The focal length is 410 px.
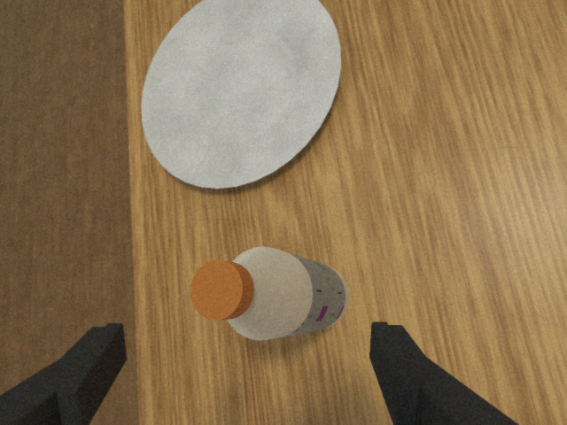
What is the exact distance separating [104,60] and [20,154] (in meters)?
0.619

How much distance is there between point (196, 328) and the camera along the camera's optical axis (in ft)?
1.318

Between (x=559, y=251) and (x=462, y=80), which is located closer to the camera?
(x=559, y=251)

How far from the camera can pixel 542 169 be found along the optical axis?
31.8 centimetres

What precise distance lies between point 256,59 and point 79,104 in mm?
1765

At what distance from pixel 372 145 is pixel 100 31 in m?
2.016

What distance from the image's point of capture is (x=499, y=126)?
0.336 meters

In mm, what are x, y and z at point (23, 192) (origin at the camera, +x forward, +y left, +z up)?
(1922, 1223, 94)

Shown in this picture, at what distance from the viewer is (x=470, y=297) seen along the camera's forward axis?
0.318 metres

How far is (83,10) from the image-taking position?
2.035m

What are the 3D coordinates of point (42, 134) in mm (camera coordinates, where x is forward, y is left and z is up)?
(1956, 1151, 375)

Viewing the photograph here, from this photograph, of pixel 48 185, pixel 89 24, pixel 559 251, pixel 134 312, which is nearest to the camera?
pixel 559 251

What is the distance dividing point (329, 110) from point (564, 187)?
206 millimetres

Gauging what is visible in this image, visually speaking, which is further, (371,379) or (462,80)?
(462,80)

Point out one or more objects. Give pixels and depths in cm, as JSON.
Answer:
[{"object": "bottle", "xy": [270, 294], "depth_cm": 22.5}, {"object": "plate", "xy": [240, 88], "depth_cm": 43.6}]

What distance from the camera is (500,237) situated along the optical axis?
1.045 feet

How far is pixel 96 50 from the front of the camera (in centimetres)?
193.8

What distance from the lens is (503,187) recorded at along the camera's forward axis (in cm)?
32.5
